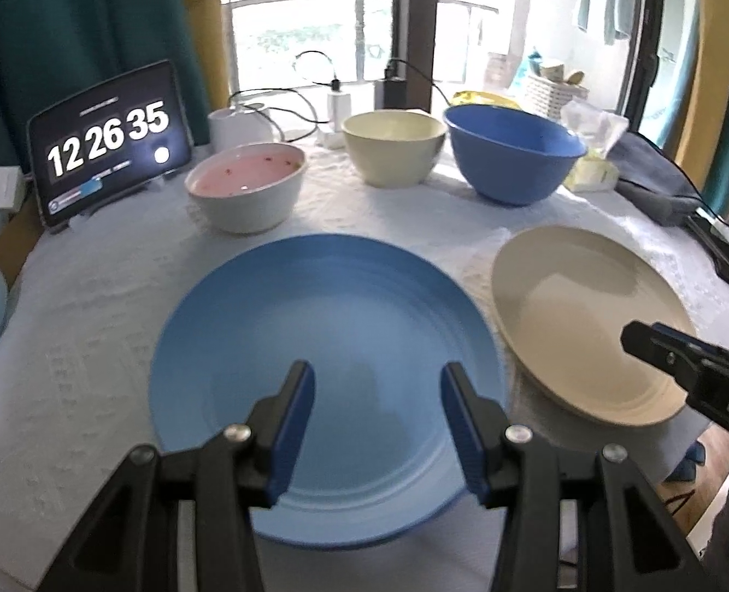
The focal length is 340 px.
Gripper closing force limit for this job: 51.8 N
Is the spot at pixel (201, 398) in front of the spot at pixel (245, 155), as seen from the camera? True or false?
true
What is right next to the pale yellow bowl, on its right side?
A blue bowl
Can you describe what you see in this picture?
Your black gripper fingers are over a table with a light cloth, holding a large blue plate, a beige plate, several bowls and a screen showing the time, with windows and curtains behind.
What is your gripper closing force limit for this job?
51.8 N
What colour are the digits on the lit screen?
White
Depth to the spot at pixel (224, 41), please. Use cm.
about 34.9 centimeters
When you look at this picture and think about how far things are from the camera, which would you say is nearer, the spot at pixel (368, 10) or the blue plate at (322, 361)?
the blue plate at (322, 361)
